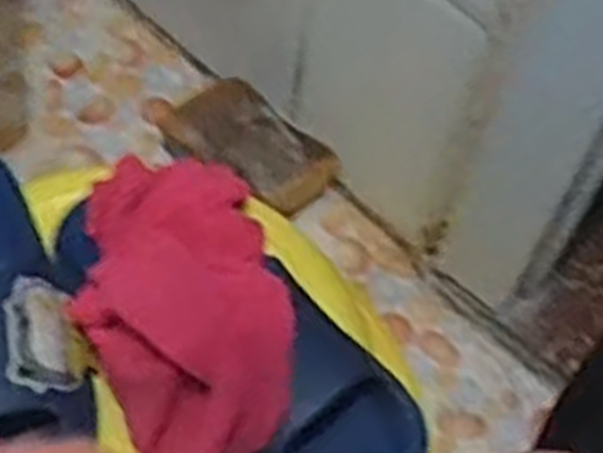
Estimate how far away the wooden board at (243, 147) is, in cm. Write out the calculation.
Edges: (187, 99), (314, 202)
Actual size ≈ 13.8 cm
Apparent size = √((314 - 187)² + (202 - 99)²) = 164 px
Focal length ≈ 1140 px
Distance = focal length · actual size / apparent size = 1140 · 13.8 / 164 = 95.9 cm
